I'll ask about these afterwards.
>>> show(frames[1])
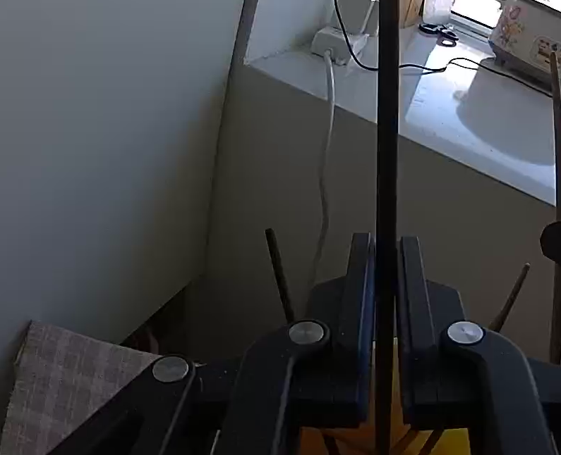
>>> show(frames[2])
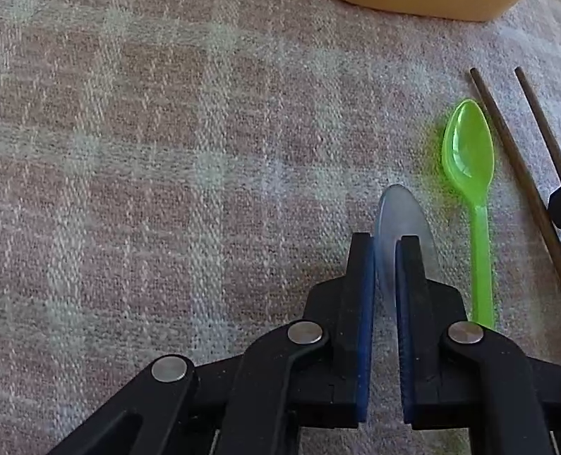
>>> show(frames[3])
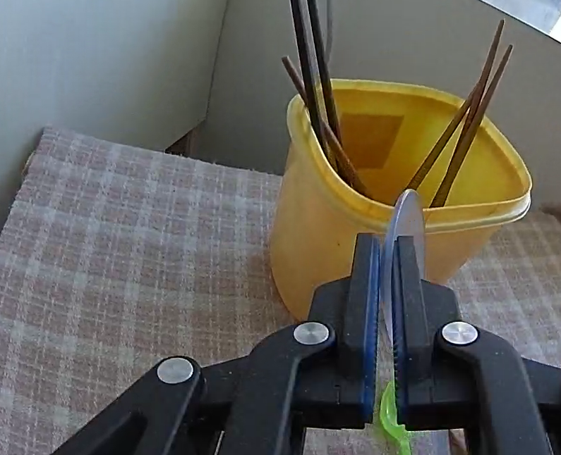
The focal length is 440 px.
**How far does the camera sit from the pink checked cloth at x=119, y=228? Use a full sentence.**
The estimated depth of the pink checked cloth at x=119, y=228 from the camera is 31.6 cm.

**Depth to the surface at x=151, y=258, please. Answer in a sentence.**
The distance between the camera and the surface at x=151, y=258 comes out to 30.9 cm.

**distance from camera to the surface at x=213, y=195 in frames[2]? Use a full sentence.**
Looking through the camera, the surface at x=213, y=195 in frames[2] is about 12.5 cm away.

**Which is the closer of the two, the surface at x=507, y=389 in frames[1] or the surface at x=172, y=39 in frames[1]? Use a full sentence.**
Measured from the camera, the closer of the surface at x=507, y=389 in frames[1] and the surface at x=172, y=39 in frames[1] is the surface at x=507, y=389 in frames[1].

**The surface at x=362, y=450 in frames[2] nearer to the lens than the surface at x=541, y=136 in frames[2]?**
Yes.

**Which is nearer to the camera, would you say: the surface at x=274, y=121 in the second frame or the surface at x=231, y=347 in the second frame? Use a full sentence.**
Of the surface at x=231, y=347 in the second frame and the surface at x=274, y=121 in the second frame, the one nearer the lens is the surface at x=231, y=347 in the second frame.

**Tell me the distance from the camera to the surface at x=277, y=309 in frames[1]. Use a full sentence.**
Measured from the camera, the surface at x=277, y=309 in frames[1] is 57.9 cm away.

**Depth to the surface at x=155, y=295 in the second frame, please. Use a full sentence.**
The camera is separated from the surface at x=155, y=295 in the second frame by 11.3 cm.

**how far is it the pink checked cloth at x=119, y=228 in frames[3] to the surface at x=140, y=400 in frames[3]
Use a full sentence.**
The pink checked cloth at x=119, y=228 in frames[3] and the surface at x=140, y=400 in frames[3] sit about 26.4 cm from each other.

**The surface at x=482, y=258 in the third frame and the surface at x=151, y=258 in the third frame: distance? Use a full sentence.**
A string stretched from the surface at x=482, y=258 in the third frame to the surface at x=151, y=258 in the third frame would measure 28.8 cm.

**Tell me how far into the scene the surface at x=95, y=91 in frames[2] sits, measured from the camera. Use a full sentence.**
Along the camera's viewing axis, the surface at x=95, y=91 in frames[2] is 12.3 cm out.

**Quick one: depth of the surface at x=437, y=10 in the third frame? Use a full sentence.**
The surface at x=437, y=10 in the third frame appears at a camera distance of 38.0 cm.

